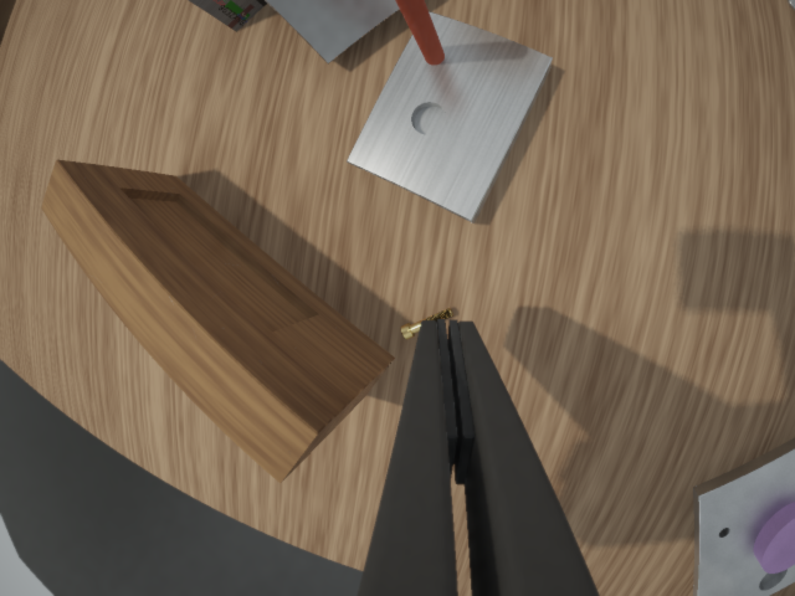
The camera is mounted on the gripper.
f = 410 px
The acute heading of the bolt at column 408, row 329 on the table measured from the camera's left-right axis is 26°.
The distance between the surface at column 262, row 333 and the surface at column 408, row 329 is 6 cm.
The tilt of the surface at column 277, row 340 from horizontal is 90°.
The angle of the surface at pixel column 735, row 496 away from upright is 90°.
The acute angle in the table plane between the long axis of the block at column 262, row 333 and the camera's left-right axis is 36°.
